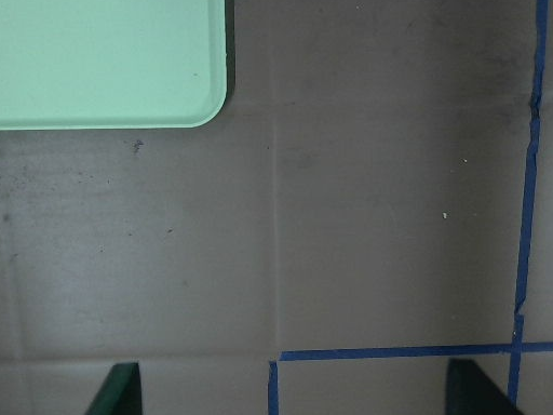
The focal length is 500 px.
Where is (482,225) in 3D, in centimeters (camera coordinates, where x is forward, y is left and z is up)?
(47.4, -19.2, -1.6)

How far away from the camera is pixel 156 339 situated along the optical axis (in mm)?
484

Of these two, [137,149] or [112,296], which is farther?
[112,296]

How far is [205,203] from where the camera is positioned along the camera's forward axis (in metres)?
0.456

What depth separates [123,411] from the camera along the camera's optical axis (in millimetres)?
128

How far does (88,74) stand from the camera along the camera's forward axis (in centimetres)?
42.2

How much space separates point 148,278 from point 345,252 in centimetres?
18.7

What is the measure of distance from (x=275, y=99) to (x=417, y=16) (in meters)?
0.140

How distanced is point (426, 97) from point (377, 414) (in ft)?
1.034

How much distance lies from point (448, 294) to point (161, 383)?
293mm

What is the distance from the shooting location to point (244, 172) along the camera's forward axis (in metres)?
0.451

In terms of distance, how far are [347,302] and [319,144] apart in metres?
0.155

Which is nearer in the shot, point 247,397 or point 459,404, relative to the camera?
point 459,404

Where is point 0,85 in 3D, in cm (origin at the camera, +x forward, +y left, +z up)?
(42.0, 23.9, 10.5)

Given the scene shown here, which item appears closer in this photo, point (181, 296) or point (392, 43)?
point (392, 43)

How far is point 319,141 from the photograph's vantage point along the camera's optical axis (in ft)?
1.470

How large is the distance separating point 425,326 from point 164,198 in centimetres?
27.9

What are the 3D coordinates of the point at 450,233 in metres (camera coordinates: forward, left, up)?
(0.474, -0.163, -0.025)

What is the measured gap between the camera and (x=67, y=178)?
444 mm

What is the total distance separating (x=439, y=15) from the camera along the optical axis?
0.428m

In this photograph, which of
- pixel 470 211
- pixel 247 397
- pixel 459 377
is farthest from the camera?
pixel 247 397

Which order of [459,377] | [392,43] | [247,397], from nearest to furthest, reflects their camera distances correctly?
1. [459,377]
2. [392,43]
3. [247,397]

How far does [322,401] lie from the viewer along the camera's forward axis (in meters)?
0.508
